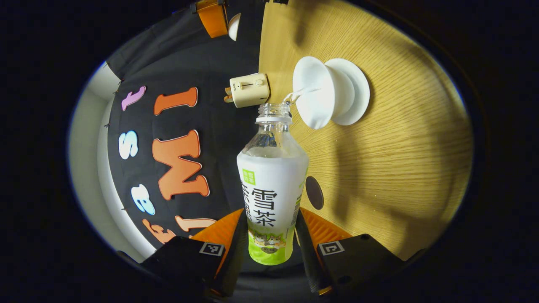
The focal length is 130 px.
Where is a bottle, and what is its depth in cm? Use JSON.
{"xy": [272, 159], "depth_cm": 8.4}
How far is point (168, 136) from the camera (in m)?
0.530
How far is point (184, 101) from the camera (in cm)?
56.3
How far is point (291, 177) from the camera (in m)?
0.087
